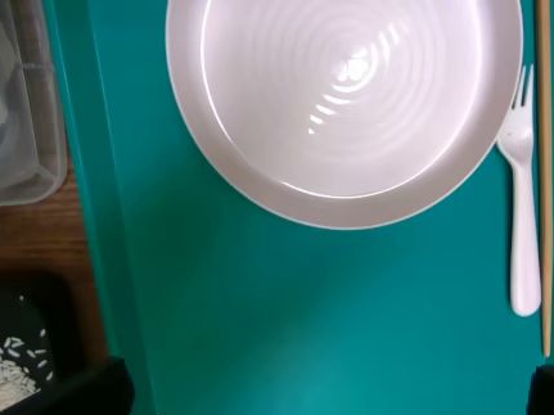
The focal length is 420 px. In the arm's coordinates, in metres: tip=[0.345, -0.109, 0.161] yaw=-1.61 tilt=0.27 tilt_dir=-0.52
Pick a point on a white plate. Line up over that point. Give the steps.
White plate: at (346, 94)
Spot straight below the gripper: (296, 228)
Offset right in the picture ≈ 0.028 m
Offset up in the picture ≈ 0.079 m
Picture right, in the arm's axes = (cos(yaw), sin(yaw)) = (cos(-1.61), sin(-1.61)) = (-0.039, -0.999)
Picture up, in the arm's axes = (-sin(yaw), cos(yaw)) = (0.999, -0.039)
Move = offset right × picture right + offset up × picture up = 0.028 × (-0.039, -0.999) + 0.079 × (0.999, -0.039) = (0.078, -0.031) m
New position = tip + move = (0.345, -0.109) + (0.078, -0.031) = (0.423, -0.140) m
Distance to move = √(0.078² + (-0.031)²) = 0.084 m
Already lined up (within 0.02 m)? 0.084 ≥ 0.02, so no
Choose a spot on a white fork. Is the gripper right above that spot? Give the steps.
White fork: at (514, 139)
Spot straight below the gripper: (296, 228)
Offset right in the picture ≈ 0.131 m
Offset up in the picture ≈ 0.056 m
Picture right, in the arm's axes = (cos(yaw), sin(yaw)) = (cos(-1.61), sin(-1.61)) = (-0.039, -0.999)
Picture up, in the arm's axes = (-sin(yaw), cos(yaw)) = (0.999, -0.039)
Move = offset right × picture right + offset up × picture up = 0.131 × (-0.039, -0.999) + 0.056 × (0.999, -0.039) = (0.051, -0.133) m
New position = tip + move = (0.345, -0.109) + (0.051, -0.133) = (0.396, -0.242) m
Distance to move = √(0.051² + (-0.133)²) = 0.142 m
Lined up (within 0.02 m)? 0.142 ≥ 0.02, so no
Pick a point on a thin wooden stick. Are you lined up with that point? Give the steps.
Thin wooden stick: at (549, 213)
Spot straight below the gripper: (296, 228)
Offset right in the picture ≈ 0.162 m
Offset up in the picture ≈ 0.009 m
Picture right, in the arm's axes = (cos(yaw), sin(yaw)) = (cos(-1.61), sin(-1.61)) = (-0.039, -0.999)
Picture up, in the arm's axes = (-sin(yaw), cos(yaw)) = (0.999, -0.039)
Move = offset right × picture right + offset up × picture up = 0.162 × (-0.039, -0.999) + 0.009 × (0.999, -0.039) = (0.003, -0.162) m
New position = tip + move = (0.345, -0.109) + (0.003, -0.162) = (0.348, -0.271) m
Distance to move = √(0.003² + (-0.162)²) = 0.162 m
Lined up (within 0.02 m)? 0.162 ≥ 0.02, so no
